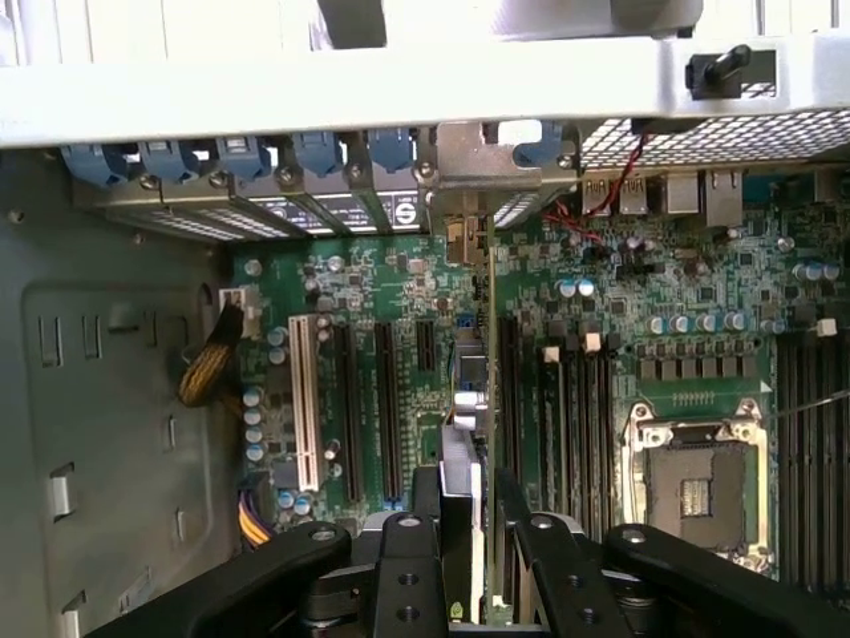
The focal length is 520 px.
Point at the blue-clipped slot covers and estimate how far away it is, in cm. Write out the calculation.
Pixel: (318, 165)
Edges: (296, 158), (340, 148)
Size in the image = √((340 − 296)² + (158 − 148)²) = 45 px
Actual size ≈ 1.2 cm
Depth = focal length × actual size ÷ size in the image = 520 × 1.2 ÷ 45 = 13.9 cm
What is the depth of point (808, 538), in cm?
26.8
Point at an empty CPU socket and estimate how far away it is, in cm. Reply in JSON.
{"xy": [697, 491], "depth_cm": 26.8}
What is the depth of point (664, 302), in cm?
26.4
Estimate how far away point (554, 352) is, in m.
0.244
